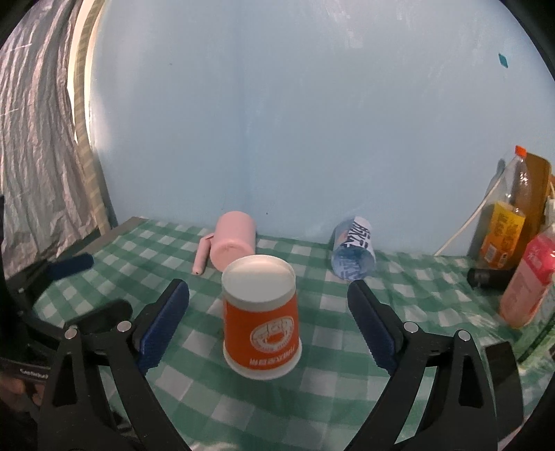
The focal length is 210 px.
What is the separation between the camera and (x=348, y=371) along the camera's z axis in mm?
177

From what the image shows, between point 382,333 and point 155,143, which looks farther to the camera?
point 155,143

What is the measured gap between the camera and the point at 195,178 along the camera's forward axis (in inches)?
17.64

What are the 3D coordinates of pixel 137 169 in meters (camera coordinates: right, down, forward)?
(-0.360, -0.154, 0.488)

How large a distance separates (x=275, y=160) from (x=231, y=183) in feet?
0.346

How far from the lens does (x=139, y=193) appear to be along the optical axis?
52.0cm

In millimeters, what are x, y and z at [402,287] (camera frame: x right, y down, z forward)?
(217, 99, 286)

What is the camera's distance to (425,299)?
25.1 cm

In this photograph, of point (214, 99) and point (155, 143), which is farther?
point (155, 143)

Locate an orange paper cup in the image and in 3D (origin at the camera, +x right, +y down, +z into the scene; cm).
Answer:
[262, 314], at (-0.5, 6.3, 14.4)

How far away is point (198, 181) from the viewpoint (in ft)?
1.474

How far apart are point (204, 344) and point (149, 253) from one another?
25.4cm

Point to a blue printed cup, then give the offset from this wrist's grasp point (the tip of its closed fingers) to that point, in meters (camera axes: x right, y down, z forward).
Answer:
[354, 249], offset (0.121, -0.003, 0.160)

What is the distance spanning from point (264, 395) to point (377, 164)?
1.243 feet

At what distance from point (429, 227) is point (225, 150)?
443 millimetres

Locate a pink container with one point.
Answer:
(527, 281)

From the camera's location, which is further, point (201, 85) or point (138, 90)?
point (138, 90)

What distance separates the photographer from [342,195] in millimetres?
375

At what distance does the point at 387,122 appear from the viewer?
294 millimetres

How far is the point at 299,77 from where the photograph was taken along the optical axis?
0.993 feet

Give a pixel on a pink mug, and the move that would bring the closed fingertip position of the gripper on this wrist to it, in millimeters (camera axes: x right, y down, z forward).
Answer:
[232, 242], offset (-53, -13, 175)

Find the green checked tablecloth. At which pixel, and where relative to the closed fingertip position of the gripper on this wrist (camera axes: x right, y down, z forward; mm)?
(323, 382), offset (54, 123, 40)
